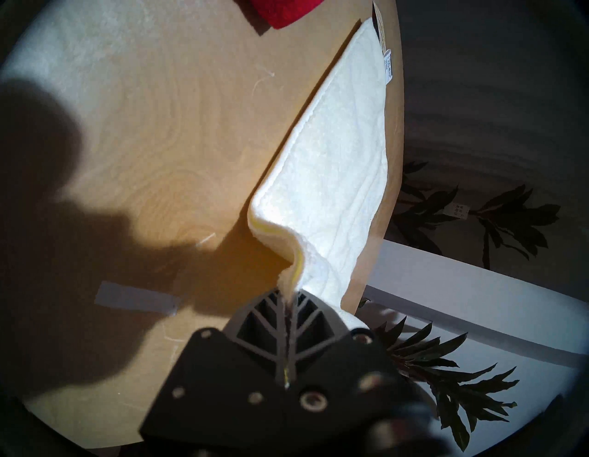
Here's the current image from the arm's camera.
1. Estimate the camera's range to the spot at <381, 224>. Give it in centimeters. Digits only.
60.5
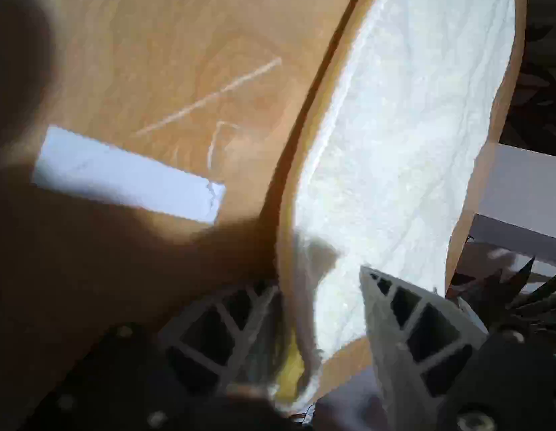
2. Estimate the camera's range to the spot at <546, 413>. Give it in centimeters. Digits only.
4.7
